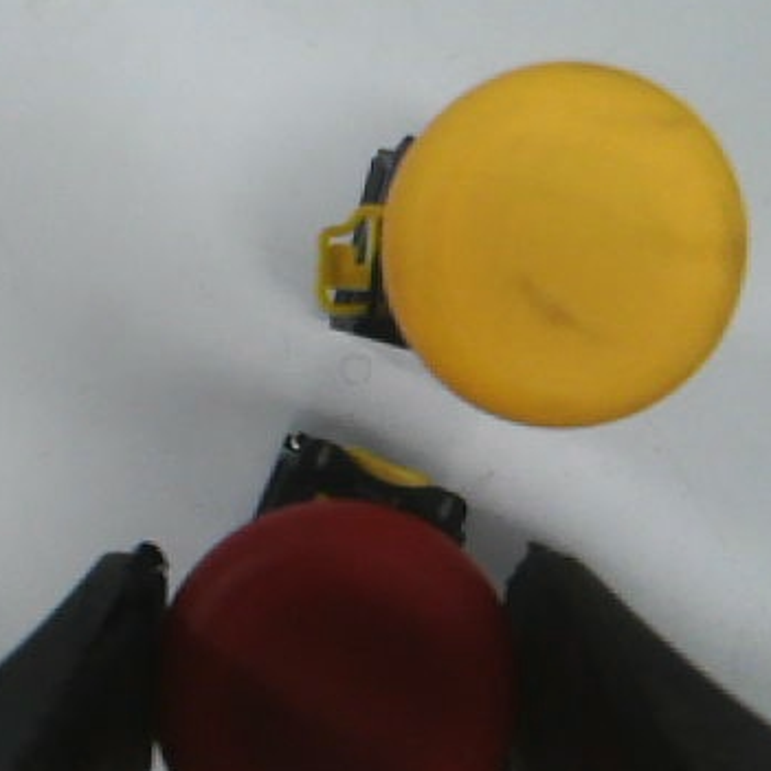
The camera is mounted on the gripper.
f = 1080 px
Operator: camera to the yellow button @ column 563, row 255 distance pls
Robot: 10.9cm
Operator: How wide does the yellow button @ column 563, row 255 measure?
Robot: 3.7cm
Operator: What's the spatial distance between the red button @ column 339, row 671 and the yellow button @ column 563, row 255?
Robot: 4.8cm
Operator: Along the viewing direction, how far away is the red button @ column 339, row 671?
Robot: 11.1cm
